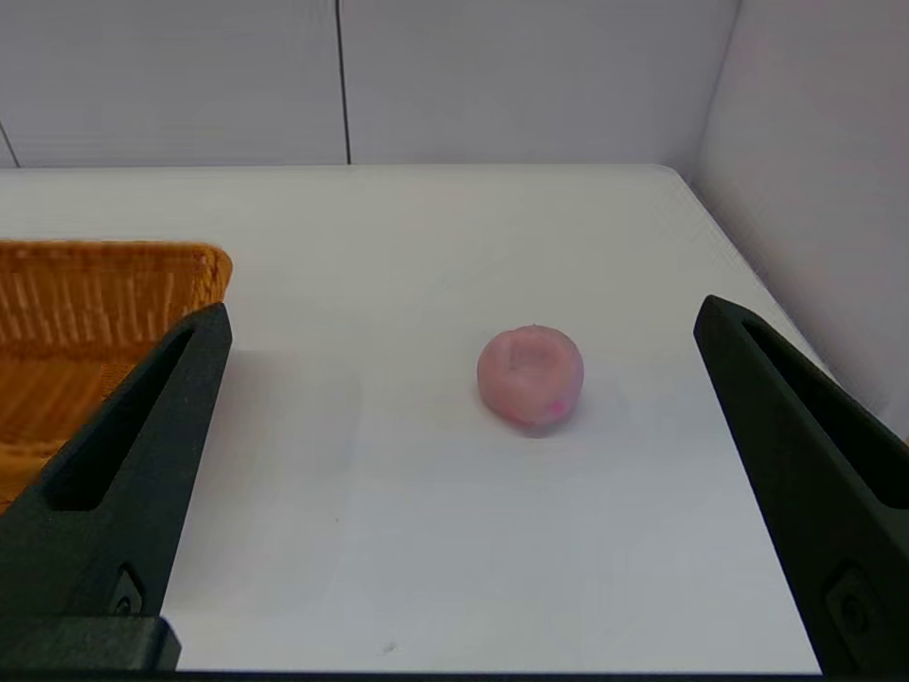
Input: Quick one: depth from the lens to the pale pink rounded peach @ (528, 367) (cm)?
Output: Approximately 34.0cm.
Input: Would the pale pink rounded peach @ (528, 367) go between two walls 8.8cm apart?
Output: Yes.
